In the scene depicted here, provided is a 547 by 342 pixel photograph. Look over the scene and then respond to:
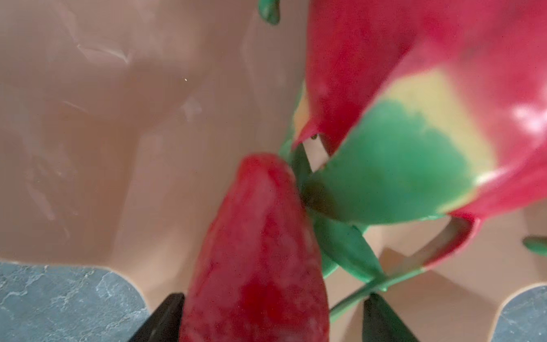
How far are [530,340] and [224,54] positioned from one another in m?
0.28

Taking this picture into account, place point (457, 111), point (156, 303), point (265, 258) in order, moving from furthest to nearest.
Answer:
point (156, 303) → point (265, 258) → point (457, 111)

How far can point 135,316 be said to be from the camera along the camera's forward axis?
0.627ft

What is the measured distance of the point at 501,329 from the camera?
204 mm

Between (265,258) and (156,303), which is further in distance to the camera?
(156,303)

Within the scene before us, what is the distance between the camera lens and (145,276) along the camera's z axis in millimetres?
110

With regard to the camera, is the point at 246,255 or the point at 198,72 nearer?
the point at 246,255

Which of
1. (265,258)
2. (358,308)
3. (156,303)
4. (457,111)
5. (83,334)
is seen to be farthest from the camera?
(83,334)

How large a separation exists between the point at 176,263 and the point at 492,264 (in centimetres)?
13.7

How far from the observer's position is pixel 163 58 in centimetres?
10.3

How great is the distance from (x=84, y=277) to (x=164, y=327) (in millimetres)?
135

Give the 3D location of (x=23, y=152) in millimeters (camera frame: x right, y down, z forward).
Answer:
(-78, -6, 85)

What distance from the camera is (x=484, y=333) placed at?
120mm

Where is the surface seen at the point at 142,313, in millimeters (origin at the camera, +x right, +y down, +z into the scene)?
(-89, 90, 190)

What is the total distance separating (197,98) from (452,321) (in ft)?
0.48

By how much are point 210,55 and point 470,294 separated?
0.490ft

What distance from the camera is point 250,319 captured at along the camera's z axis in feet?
0.24

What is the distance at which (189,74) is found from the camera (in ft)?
0.36

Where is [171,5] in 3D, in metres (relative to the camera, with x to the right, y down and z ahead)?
(-0.037, -0.056, 0.095)

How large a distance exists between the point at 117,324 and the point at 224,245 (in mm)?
169

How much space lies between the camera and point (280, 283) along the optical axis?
0.244 feet

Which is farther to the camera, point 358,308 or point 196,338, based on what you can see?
point 358,308

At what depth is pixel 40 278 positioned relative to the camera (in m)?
0.18
